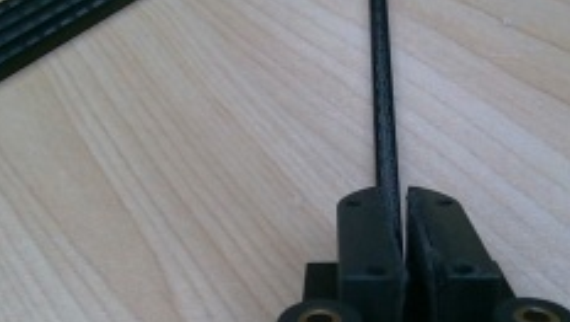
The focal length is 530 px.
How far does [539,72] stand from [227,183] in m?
0.082

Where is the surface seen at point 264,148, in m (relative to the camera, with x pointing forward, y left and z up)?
(0.129, 0.004, 0.003)

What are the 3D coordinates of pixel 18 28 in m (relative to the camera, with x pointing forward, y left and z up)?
(0.153, 0.070, 0.035)

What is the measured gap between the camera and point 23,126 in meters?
0.141

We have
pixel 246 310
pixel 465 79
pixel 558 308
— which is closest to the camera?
pixel 558 308

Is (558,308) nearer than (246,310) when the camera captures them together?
Yes

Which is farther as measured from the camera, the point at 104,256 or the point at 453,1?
the point at 453,1

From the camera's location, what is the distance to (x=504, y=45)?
0.136 meters

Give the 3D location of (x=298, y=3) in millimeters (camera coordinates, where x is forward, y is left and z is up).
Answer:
(151, -4, 43)

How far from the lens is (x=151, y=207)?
124 millimetres

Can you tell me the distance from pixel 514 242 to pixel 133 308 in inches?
3.21

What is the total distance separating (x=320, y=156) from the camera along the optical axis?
0.126 metres

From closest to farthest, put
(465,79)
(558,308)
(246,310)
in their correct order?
1. (558,308)
2. (246,310)
3. (465,79)

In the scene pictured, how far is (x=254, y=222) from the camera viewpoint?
4.69 inches

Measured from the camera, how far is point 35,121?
141 millimetres

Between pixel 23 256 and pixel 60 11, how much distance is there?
70 millimetres

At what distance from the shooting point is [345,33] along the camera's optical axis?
5.66 inches

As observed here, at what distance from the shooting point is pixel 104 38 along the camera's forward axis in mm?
153

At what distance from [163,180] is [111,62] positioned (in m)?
0.040

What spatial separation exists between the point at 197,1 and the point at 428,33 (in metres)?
0.065

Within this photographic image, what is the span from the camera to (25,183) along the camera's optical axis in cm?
13.2

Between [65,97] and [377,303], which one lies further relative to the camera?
[65,97]
